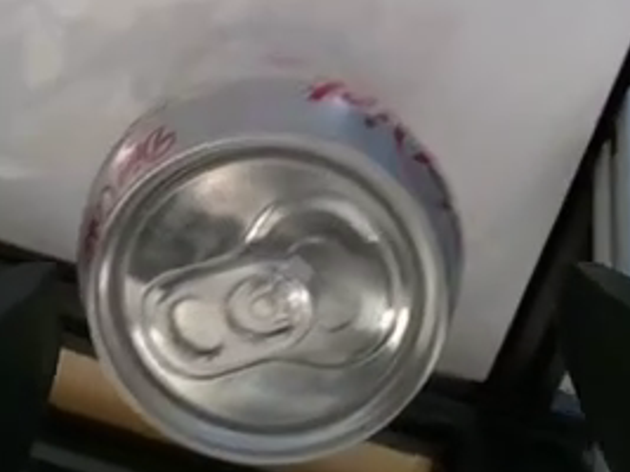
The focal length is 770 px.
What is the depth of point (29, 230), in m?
0.254
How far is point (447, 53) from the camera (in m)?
0.228
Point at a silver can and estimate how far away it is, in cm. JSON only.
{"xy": [267, 300], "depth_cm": 12.4}
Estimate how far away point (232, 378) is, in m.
0.127
